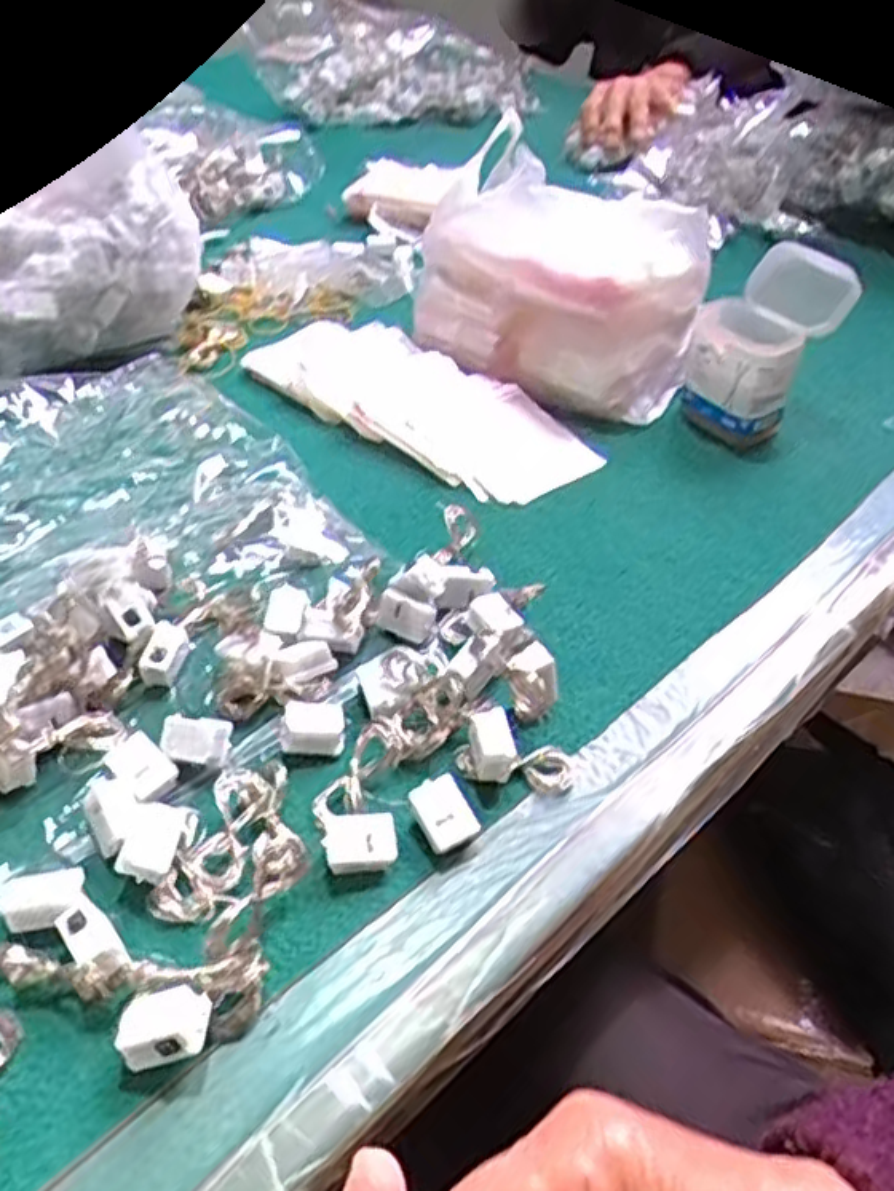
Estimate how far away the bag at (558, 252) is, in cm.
61.0
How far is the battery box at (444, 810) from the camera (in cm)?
38.0
